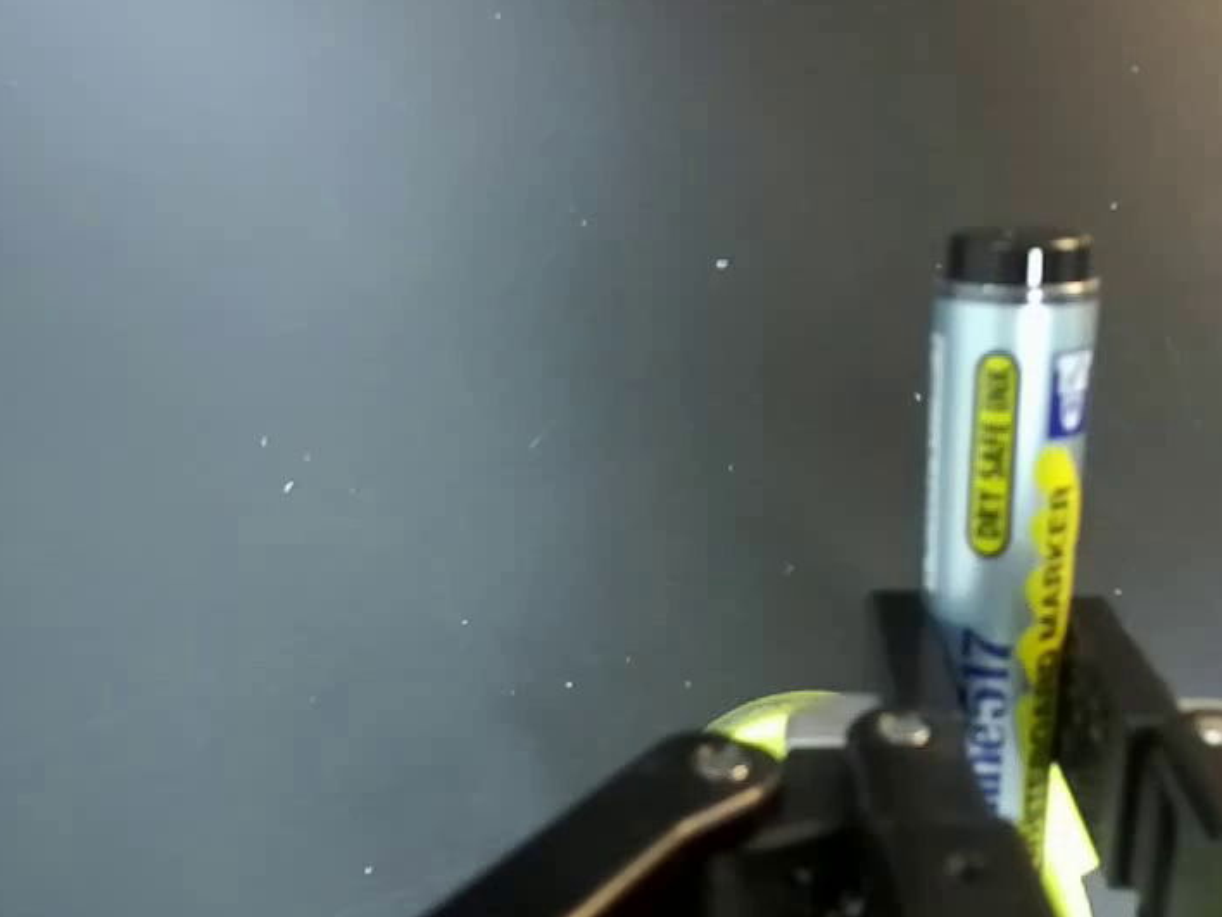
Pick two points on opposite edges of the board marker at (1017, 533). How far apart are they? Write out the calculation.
Real size ≈ 2.0 cm
Edges: (923, 525), (1078, 539)
Size in pixels = sqrt((1078 - 923)^2 + (539 - 525)^2) = 156 px
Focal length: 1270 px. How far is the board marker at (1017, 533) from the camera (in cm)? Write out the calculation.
Depth = focal length * real size / size in pixels = 1270 * 2.0 / 156 = 16.3 cm
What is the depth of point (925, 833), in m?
0.104
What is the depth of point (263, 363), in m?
0.312
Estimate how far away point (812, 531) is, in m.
0.312
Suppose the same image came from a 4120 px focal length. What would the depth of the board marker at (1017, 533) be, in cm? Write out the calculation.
Depth = focal length * real size / size in pixels = 4120 * 2.0 / 156 = 52.8 cm
